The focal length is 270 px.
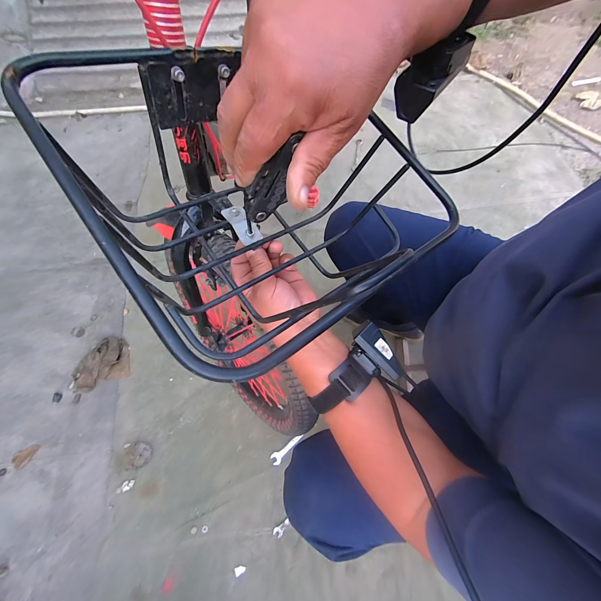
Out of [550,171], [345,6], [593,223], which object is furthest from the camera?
[550,171]

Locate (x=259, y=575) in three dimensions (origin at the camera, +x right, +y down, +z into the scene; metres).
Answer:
(-0.095, 0.631, 0.620)

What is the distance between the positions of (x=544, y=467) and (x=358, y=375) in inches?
6.02

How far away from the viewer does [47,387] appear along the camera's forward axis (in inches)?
30.51

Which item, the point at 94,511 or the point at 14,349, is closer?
the point at 94,511

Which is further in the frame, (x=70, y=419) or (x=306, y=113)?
(x=70, y=419)

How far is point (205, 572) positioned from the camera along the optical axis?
2.049ft

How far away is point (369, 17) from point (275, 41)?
5.7 cm

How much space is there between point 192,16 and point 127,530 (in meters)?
1.034

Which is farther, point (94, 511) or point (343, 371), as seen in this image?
point (94, 511)

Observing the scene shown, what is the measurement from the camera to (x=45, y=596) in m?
0.584

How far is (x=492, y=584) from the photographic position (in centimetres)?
16.8

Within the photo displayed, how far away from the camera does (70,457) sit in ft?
2.315

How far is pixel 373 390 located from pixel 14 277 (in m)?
1.185

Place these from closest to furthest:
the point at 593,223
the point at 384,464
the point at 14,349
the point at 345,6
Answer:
the point at 345,6, the point at 593,223, the point at 384,464, the point at 14,349

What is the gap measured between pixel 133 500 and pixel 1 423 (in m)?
0.437

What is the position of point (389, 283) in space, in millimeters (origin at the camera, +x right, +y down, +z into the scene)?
(160, -31, 484)

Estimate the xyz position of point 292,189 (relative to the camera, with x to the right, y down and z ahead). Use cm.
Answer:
(-0.6, -7.3, 17.7)

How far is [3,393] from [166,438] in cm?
49.8

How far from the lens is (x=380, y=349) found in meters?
0.307

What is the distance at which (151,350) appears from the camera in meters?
0.838

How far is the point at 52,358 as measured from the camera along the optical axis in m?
0.805

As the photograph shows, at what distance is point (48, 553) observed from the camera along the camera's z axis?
2.031ft
